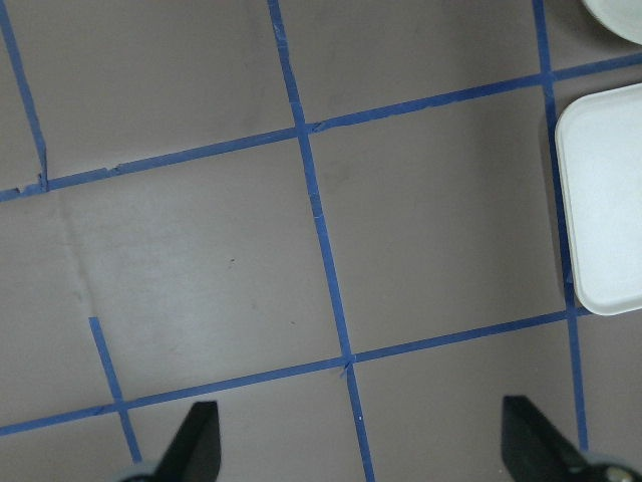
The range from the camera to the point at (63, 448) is 50.6 centimetres.
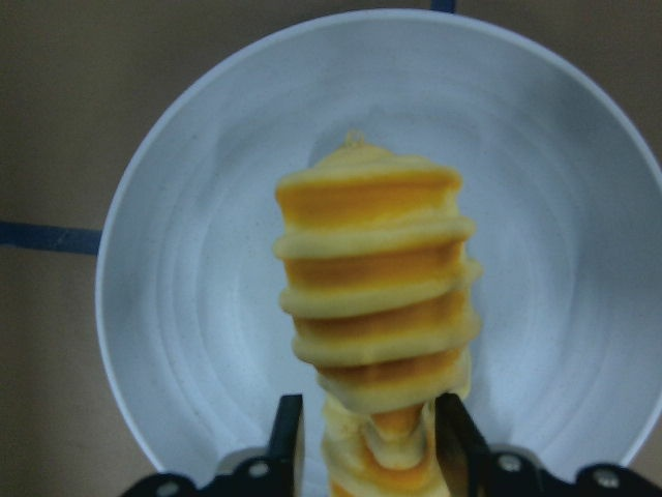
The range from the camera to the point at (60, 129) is 18.4 centimetres.
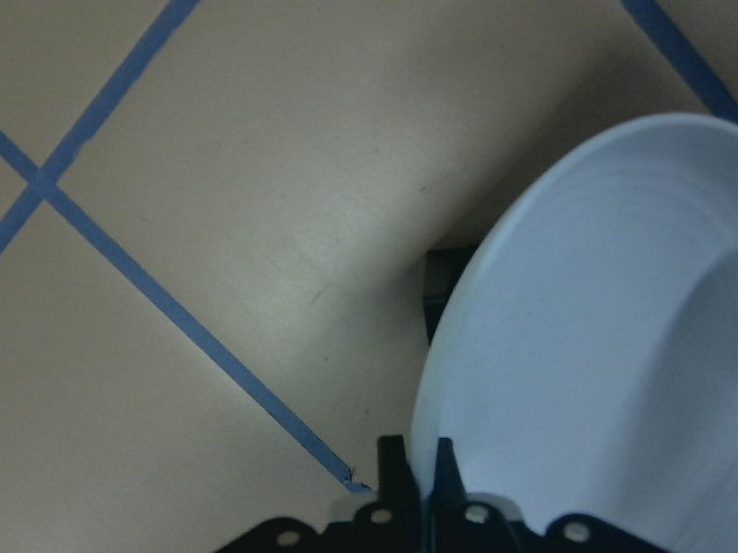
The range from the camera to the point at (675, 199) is 20.8 centimetres.
